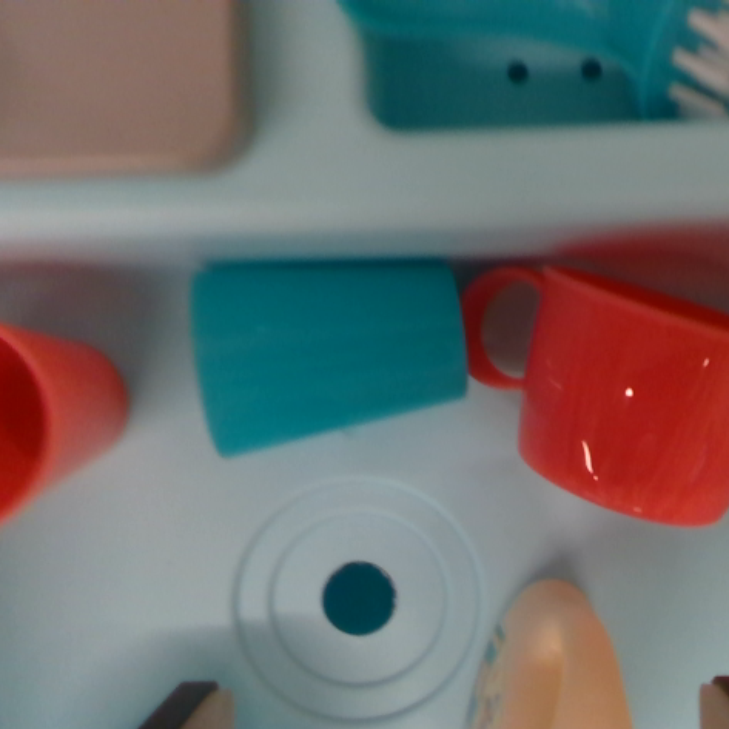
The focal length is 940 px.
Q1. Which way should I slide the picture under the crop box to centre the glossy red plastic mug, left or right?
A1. left

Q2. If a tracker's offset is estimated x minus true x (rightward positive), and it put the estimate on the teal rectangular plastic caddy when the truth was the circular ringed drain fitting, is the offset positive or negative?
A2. positive

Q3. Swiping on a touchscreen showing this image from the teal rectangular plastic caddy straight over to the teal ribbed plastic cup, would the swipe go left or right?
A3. left

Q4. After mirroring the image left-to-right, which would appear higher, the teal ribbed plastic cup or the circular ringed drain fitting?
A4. the teal ribbed plastic cup

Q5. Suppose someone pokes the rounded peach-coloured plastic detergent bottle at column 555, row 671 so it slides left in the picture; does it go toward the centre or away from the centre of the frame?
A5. toward the centre

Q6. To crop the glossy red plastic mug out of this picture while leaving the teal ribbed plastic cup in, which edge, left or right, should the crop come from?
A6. right

